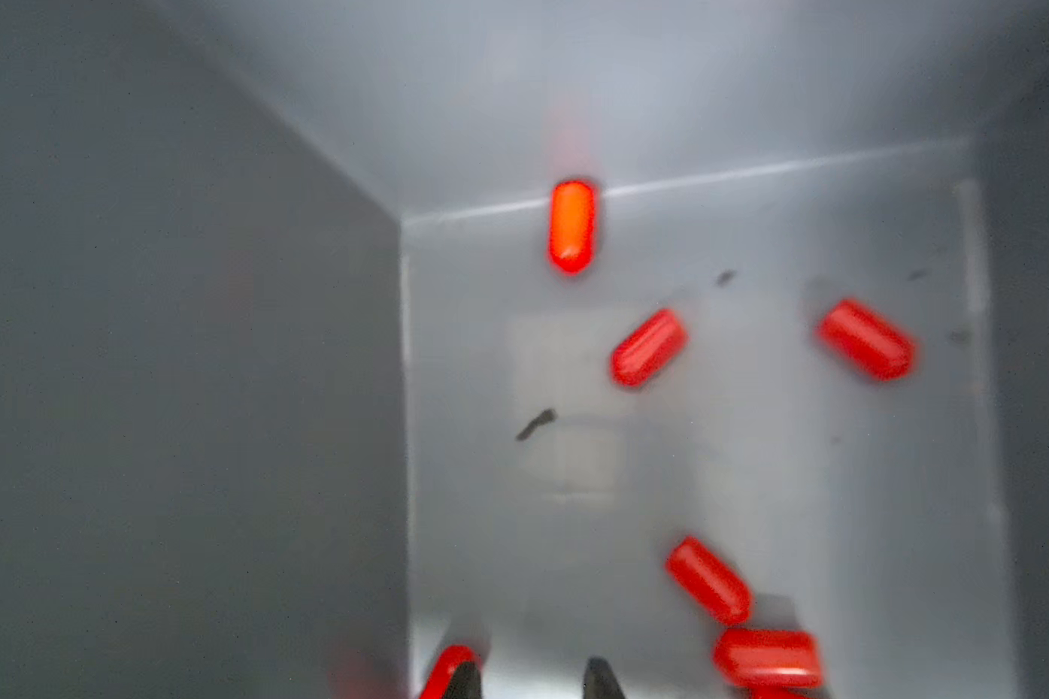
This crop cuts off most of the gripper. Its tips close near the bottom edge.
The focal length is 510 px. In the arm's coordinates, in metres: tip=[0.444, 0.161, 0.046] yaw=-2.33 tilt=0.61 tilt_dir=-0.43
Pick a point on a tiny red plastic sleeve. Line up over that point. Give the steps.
Tiny red plastic sleeve: pixel (704, 576)
Spot straight below the gripper: (560, 650)
Gap right in the picture ≈ 0.032 m
Gap up in the picture ≈ 0.018 m
Picture right, in the arm's axes = (cos(yaw), sin(yaw)) = (cos(-2.33), sin(-2.33)) = (-0.688, -0.725)
Picture up, in the arm's axes = (-sin(yaw), cos(yaw)) = (0.725, -0.688)
Move = gap right × picture right + gap up × picture up = 0.032 × (-0.688, -0.725) + 0.018 × (0.725, -0.688) = (-0.009, -0.036) m
Goal = tip + move = (0.444, 0.161) + (-0.009, -0.036) = (0.435, 0.125) m
Length of the move = √((-0.009)² + (-0.036)²) = 0.037 m
Lined up before the move (within 0.02 m)? 0.037 ≥ 0.02, so no
